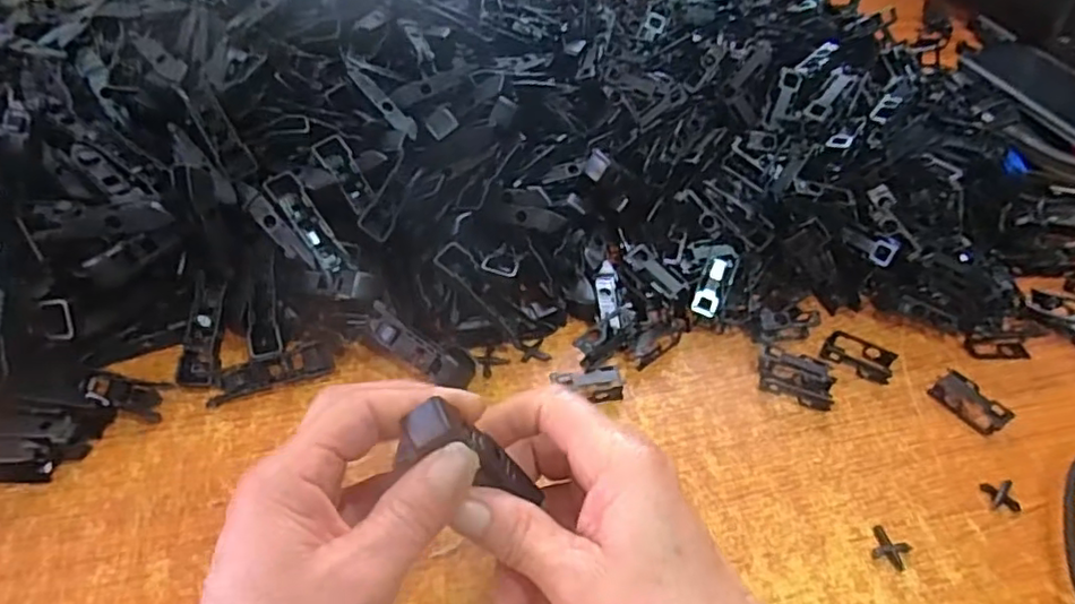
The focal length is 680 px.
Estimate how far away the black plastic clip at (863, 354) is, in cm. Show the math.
Opposite edges: (824, 341), (892, 372)
Actual size ≈ 4.5 cm
Size in pixels = √((892 − 824)² + (372 − 341)²) = 75 px
Distance = focal length × actual size / size in pixels = 680 × 4.5 / 75 = 40.8 cm
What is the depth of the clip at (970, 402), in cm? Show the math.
Opposite edges: (937, 377), (1003, 427)
Actual size ≈ 4.7 cm
Size in pixels = √((1003 − 937)² + (427 − 377)²) = 83 px
Distance = focal length × actual size / size in pixels = 680 × 4.7 / 83 = 38.5 cm
